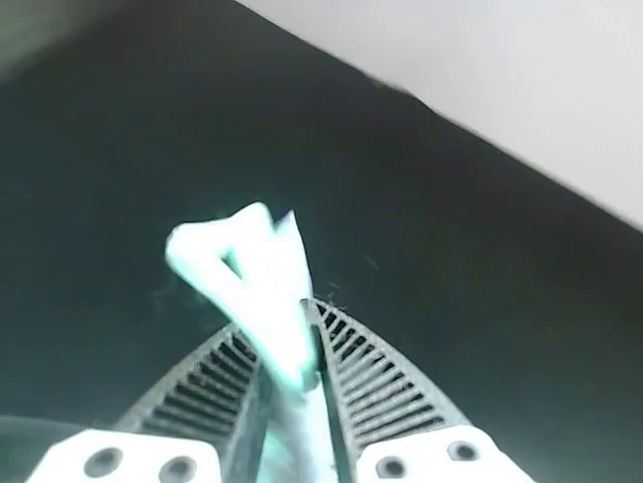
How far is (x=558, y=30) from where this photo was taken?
0.374 meters

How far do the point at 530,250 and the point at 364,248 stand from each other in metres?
0.167

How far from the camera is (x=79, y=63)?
24.04 inches

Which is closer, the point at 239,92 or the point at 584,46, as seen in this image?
the point at 584,46

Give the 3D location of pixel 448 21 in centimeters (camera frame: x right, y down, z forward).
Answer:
(11.1, -21.2, 43.9)

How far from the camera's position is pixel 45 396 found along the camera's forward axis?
0.362m

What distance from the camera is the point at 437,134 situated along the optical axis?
0.544 m

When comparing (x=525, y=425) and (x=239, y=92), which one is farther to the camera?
(x=239, y=92)

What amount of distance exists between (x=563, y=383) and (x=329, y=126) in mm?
373

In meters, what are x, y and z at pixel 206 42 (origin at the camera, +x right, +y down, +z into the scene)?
(-0.181, -0.283, 0.648)

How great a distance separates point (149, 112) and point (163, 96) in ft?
0.113

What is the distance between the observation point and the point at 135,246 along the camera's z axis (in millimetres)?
444

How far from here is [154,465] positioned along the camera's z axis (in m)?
0.070

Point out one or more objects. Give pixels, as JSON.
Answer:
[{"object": "teal cord", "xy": [245, 258]}]

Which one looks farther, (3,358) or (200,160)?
(200,160)

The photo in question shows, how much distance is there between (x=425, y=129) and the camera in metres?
0.550

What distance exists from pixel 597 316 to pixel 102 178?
1.701 feet

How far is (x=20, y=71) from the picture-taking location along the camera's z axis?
1.948 feet
